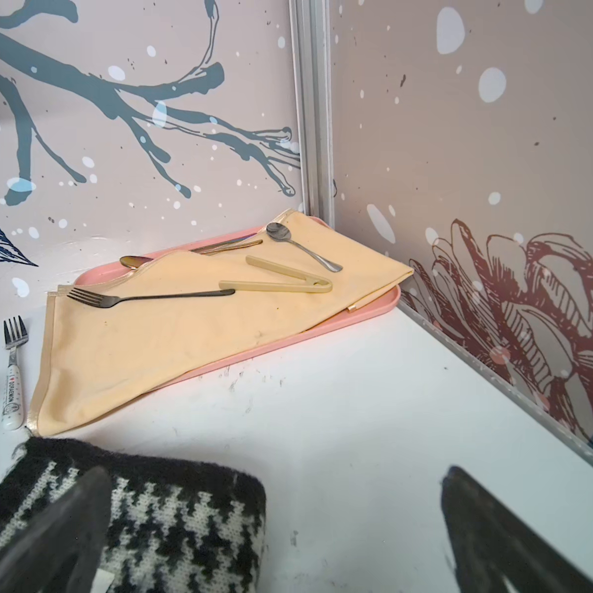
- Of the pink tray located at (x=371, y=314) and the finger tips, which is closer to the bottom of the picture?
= the finger tips
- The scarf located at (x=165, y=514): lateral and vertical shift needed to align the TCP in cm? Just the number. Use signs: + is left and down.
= [5.8, 9.5]
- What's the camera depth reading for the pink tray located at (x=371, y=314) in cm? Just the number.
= 35.8
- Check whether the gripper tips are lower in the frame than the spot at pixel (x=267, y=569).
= no
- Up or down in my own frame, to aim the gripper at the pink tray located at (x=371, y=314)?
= down
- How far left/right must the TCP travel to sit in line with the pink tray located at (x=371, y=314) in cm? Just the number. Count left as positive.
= -10.6
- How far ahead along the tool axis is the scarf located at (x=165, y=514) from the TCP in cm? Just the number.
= 4.9
